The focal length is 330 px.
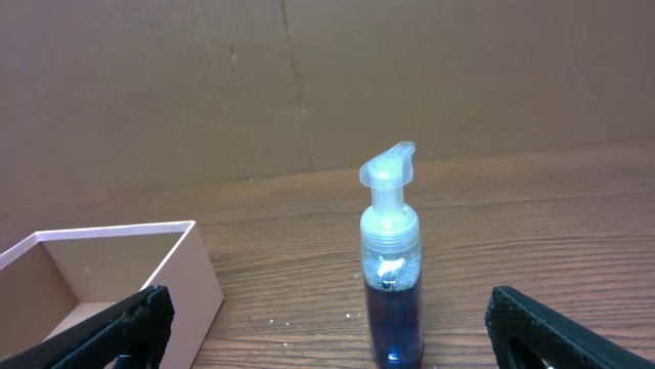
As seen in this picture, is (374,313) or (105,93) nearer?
(374,313)

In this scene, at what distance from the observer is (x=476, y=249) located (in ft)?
1.231

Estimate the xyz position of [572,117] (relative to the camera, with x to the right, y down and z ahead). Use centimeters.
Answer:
(41.6, -11.0, 55.1)

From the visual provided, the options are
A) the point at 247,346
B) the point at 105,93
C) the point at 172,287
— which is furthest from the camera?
the point at 105,93

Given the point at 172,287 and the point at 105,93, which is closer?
the point at 172,287

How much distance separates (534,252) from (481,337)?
13.7 centimetres

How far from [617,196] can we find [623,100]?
0.701ft

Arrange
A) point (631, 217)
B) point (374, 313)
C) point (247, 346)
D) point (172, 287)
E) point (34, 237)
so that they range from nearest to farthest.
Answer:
1. point (374, 313)
2. point (172, 287)
3. point (247, 346)
4. point (34, 237)
5. point (631, 217)

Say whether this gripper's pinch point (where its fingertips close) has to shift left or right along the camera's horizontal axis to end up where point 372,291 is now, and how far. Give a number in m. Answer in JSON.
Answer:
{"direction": "right", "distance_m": 0.033}

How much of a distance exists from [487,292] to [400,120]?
33.8cm

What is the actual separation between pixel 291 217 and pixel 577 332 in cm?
44.6

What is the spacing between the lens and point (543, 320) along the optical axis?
0.231 ft

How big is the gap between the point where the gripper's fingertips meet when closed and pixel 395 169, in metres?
0.139

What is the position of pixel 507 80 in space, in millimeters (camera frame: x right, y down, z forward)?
(296, -166, 535)

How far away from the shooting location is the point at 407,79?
0.547 meters

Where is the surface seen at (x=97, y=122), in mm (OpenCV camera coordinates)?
(-434, -116, 630)

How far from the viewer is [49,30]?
0.561 metres

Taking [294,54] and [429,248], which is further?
[294,54]

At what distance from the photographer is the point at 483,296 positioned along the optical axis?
1.033ft

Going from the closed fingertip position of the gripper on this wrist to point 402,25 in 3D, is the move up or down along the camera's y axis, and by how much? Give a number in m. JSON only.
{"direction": "up", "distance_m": 0.279}

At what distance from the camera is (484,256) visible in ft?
1.191

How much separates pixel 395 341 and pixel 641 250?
29.3cm

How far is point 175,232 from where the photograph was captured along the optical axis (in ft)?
1.067

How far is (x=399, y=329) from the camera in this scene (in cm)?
23.3

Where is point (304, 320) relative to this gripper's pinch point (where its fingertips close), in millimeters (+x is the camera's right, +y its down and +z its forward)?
(-19, 99, 228)

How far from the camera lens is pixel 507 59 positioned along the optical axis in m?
0.521

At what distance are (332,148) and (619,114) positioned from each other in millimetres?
480
